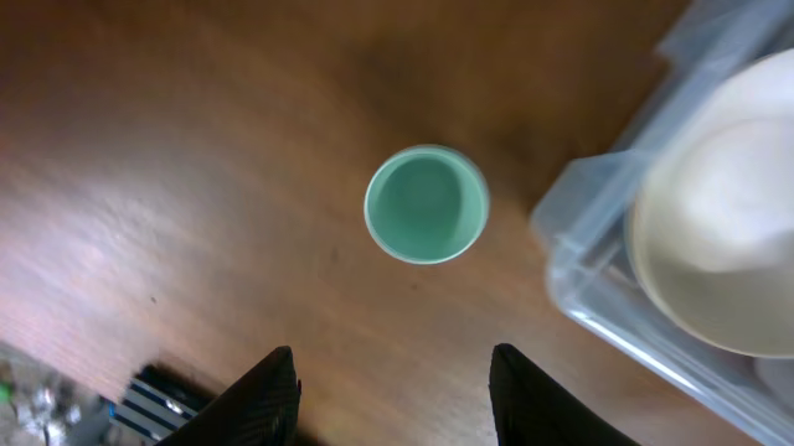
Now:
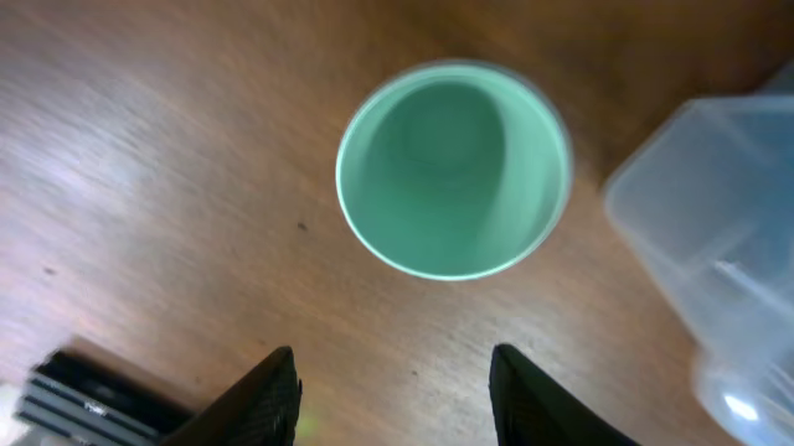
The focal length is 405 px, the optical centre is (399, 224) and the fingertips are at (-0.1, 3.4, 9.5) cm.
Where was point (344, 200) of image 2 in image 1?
[370, 221]
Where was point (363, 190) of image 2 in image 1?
[381, 219]
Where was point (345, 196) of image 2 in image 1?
[370, 219]
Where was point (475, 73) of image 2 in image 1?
[438, 153]
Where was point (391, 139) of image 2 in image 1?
[394, 190]
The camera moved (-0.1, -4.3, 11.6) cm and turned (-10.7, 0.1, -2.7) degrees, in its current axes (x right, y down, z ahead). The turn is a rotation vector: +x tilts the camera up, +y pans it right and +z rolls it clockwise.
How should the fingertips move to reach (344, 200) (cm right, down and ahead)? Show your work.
Match in image 1: (370, 221)
Lens distortion: small
Corrected for the turn = (370, 221) rotated by (10.7, -0.1, 2.7) degrees = (371, 143)
Disparity in y = 143 - 200 = -57 px
Pixels from centre = 143 - 224 = -81 px
Depth = (focal length * move down - pixels from centre * move ahead) / disparity = (405 * (-4.3) - (-81) * 11.6) / (-57) = (-1741.5 - (-939.6)) / (-57) = -801.9 / (-57) = 14.1 cm
Right of the camera = (x - centre x) * depth / focal length = (344 - 399) * 14.1 / 405 = -1.9 cm
Down from the camera = (y - centre y) * depth / focal length = (200 - 224) * 14.1 / 405 = -0.8 cm
Offset = (right, down, depth) - fingertips = (-1.9, -0.8, 14.1) - (-0.1, 3.4, 9.5) = (-1.8, -4.2, 4.6) cm
Between the fingers? no
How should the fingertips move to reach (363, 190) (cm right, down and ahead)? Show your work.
Match in image 1: (381, 219)
Lens distortion: small
Corrected for the turn = (381, 219) rotated by (10.7, -0.1, 2.7) degrees = (382, 141)
Disparity in y = 141 - 190 = -49 px
Pixels from centre = 141 - 224 = -83 px
Depth = (focal length * move down - pixels from centre * move ahead) / disparity = (405 * (-4.3) - (-83) * 11.6) / (-49) = (-1741.5 - (-962.8)) / (-49) = -778.7 / (-49) = 15.9 cm
Right of the camera = (x - centre x) * depth / focal length = (363 - 399) * 15.9 / 405 = -1.4 cm
Down from the camera = (y - centre y) * depth / focal length = (190 - 224) * 15.9 / 405 = -1.3 cm
Offset = (right, down, depth) - fingertips = (-1.4, -1.3, 15.9) - (-0.1, 3.4, 9.5) = (-1.3, -4.7, 6.4) cm
Between the fingers? no
